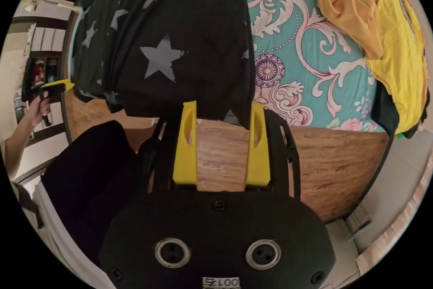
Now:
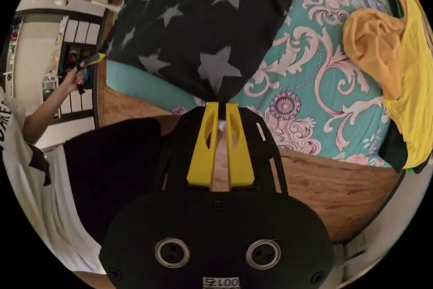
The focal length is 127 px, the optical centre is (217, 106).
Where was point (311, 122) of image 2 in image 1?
[298, 86]
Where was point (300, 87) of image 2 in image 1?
[281, 48]
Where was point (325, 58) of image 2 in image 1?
[303, 20]
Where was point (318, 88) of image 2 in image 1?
[300, 49]
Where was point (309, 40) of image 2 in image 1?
[283, 2]
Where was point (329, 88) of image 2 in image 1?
[311, 48]
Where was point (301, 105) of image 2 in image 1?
[284, 67]
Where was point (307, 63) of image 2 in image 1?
[285, 24]
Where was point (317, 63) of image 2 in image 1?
[294, 24]
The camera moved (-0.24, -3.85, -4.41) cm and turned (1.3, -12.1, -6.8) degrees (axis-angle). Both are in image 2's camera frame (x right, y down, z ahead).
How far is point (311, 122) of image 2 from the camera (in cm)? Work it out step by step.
Match in image 1: (298, 86)
Lens distortion: too large to triangulate
Depth by eye ≈ 18.9 cm
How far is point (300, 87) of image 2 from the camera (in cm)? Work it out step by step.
Match in image 1: (281, 48)
Lens distortion: too large to triangulate
Depth by eye ≈ 19.1 cm
